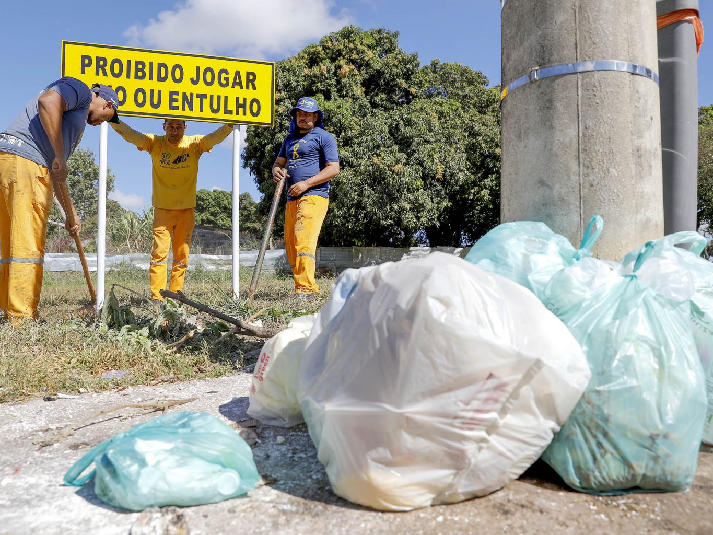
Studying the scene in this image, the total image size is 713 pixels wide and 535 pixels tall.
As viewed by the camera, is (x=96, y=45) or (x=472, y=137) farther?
(x=472, y=137)

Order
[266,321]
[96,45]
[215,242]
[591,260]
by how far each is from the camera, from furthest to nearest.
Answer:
1. [215,242]
2. [96,45]
3. [266,321]
4. [591,260]

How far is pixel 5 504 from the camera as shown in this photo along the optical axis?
1.32m

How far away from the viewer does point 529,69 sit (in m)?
2.02

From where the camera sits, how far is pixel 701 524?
3.74ft

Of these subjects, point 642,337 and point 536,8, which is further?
point 536,8

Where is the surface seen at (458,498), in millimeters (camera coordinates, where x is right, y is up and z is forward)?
(257, -578, 1251)

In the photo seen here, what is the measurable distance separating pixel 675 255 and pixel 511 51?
43.3 inches

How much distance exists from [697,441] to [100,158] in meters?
4.40

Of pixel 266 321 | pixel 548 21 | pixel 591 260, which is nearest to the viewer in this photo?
pixel 591 260

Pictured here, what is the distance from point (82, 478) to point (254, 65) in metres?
4.13

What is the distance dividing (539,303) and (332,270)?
36.4 feet

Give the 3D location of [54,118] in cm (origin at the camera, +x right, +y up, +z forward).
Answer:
(-189, 93, 316)

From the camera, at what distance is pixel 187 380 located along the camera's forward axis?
2601mm

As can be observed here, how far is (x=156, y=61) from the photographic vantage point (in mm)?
4389

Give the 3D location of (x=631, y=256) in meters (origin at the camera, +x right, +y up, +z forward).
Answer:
(0.88, 0.03, 1.59)

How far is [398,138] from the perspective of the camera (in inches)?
489

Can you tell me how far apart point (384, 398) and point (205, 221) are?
37.3m

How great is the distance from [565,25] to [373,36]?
12329 mm

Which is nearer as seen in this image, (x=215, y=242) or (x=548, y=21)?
(x=548, y=21)

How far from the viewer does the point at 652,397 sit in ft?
4.08

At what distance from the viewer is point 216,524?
1213 mm

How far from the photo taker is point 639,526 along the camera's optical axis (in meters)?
1.14
